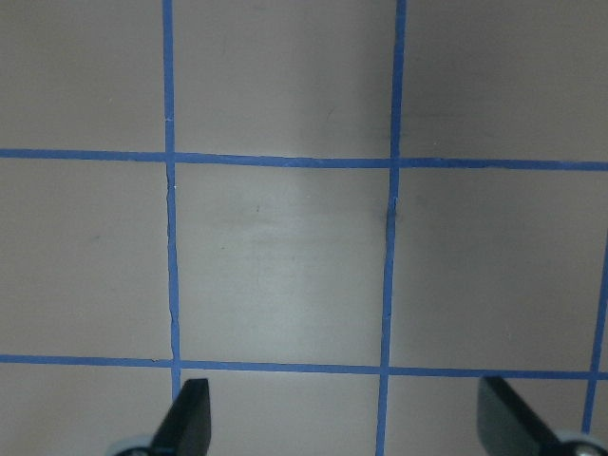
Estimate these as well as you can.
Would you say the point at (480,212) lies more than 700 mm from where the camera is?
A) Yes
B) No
B) No

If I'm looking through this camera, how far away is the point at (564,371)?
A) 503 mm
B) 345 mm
A) 503 mm

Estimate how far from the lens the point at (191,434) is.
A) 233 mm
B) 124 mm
B) 124 mm

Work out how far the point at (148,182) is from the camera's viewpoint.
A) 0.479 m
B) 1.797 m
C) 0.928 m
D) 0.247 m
A) 0.479 m

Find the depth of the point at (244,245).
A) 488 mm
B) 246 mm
A) 488 mm

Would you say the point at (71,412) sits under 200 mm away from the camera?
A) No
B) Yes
A) No

